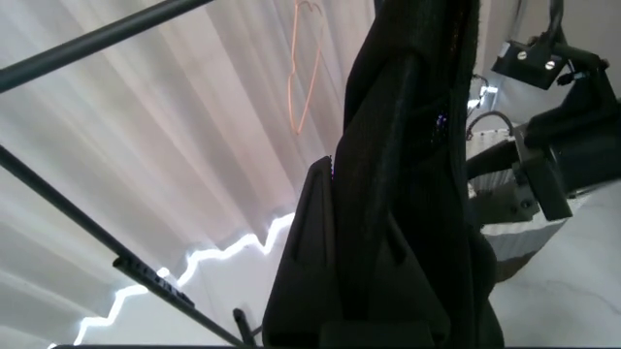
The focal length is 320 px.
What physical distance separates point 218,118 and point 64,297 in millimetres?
901

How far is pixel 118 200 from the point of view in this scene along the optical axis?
43.07 inches

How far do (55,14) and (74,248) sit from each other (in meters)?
0.769

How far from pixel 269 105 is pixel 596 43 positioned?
1.318 m

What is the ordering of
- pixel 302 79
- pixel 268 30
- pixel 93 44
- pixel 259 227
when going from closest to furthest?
pixel 93 44, pixel 268 30, pixel 302 79, pixel 259 227

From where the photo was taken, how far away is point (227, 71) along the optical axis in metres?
1.038

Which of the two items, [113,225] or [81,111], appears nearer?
[81,111]

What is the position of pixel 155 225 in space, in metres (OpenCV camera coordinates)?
(-0.592, 0.195, 1.233)

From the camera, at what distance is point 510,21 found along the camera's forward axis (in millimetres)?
1438

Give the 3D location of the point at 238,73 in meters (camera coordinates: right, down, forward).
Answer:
(-0.229, -0.347, 1.058)

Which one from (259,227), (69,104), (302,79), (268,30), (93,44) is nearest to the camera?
(93,44)

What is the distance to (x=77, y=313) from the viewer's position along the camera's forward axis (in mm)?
1250

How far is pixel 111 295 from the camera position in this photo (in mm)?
1294

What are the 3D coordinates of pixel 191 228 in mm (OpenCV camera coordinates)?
(-484, 222, 1327)

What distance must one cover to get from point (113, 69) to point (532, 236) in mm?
1285

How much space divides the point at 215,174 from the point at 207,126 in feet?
0.720

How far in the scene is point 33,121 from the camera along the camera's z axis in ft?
2.752

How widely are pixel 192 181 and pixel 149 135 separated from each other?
0.257 m

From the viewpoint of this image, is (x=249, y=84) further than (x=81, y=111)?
Yes

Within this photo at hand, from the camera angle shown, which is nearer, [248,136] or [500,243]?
[500,243]

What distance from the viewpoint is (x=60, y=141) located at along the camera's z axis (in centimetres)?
90.0

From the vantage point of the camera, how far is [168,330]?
4.118 ft

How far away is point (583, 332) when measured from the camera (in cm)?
95.0
